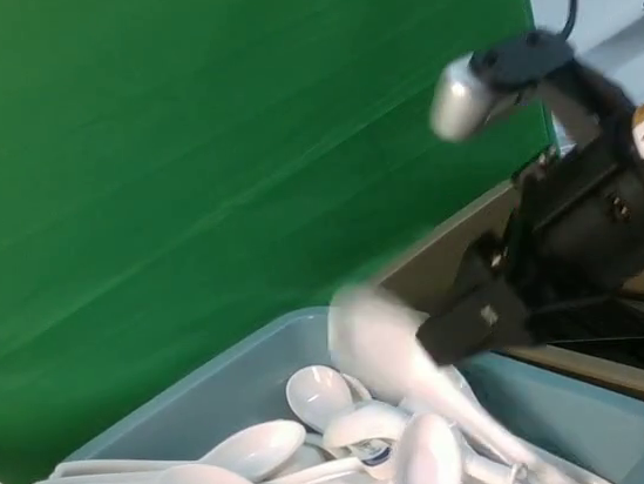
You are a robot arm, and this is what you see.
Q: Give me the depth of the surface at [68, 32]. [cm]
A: 62.1
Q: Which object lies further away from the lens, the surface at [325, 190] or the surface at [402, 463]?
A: surface at [325, 190]
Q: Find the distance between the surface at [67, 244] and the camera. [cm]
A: 64.5
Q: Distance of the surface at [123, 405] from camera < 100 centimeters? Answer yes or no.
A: Yes.
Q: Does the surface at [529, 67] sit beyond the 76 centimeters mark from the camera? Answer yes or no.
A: No.
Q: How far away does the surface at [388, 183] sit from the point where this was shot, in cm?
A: 80.6
